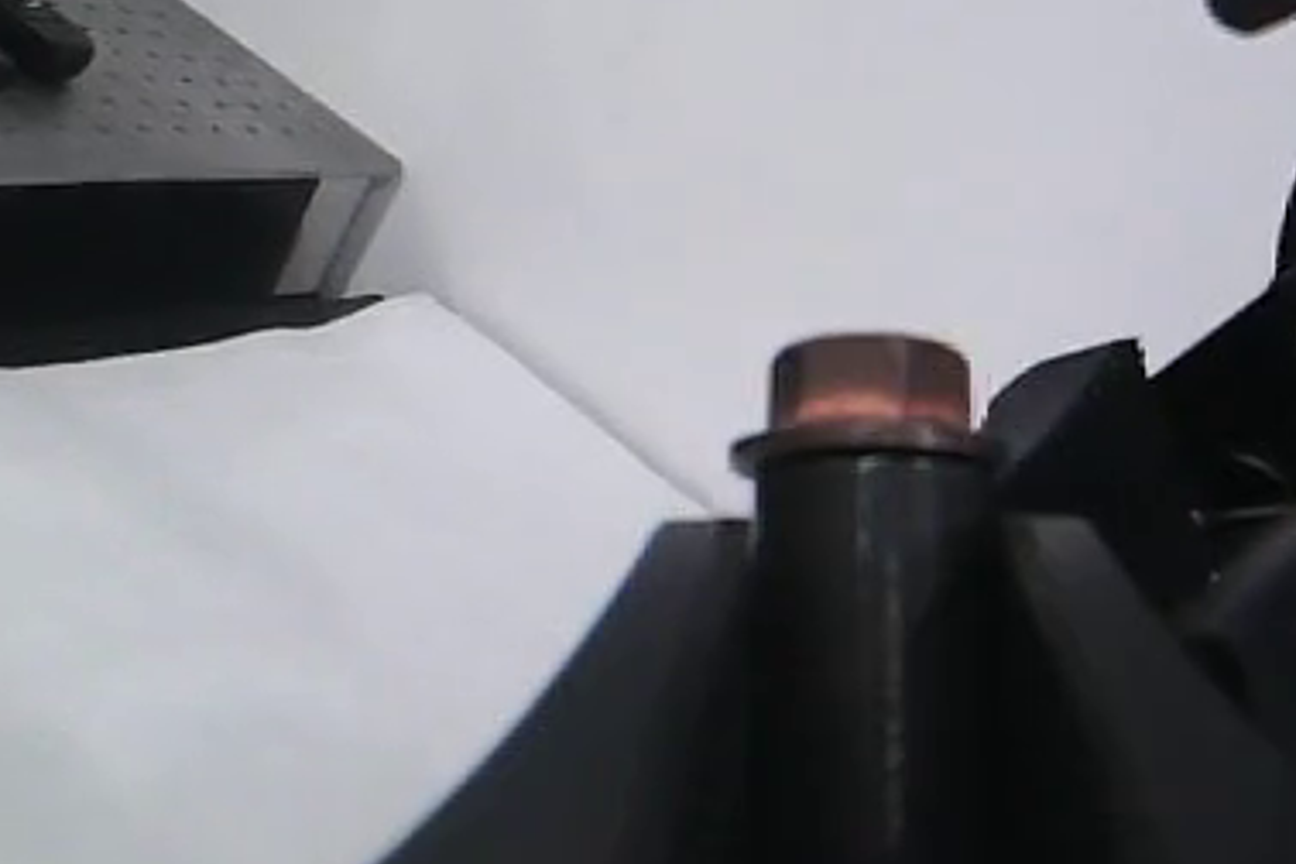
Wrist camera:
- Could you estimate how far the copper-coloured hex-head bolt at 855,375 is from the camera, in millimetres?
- 115mm
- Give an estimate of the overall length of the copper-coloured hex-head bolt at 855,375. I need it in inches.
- 0.5in
